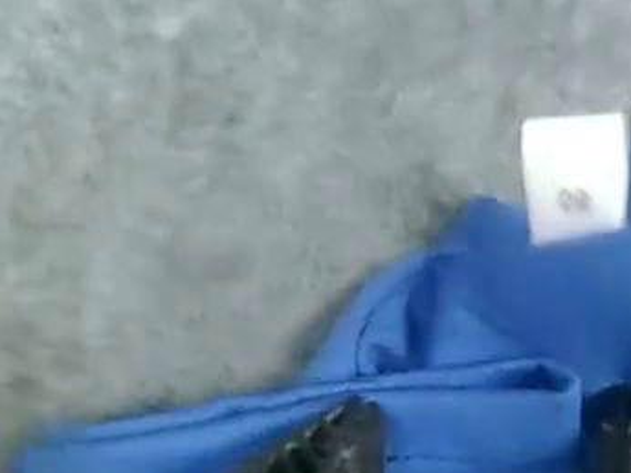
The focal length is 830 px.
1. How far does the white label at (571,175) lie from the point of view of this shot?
approximately 136 mm
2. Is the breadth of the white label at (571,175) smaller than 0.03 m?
yes
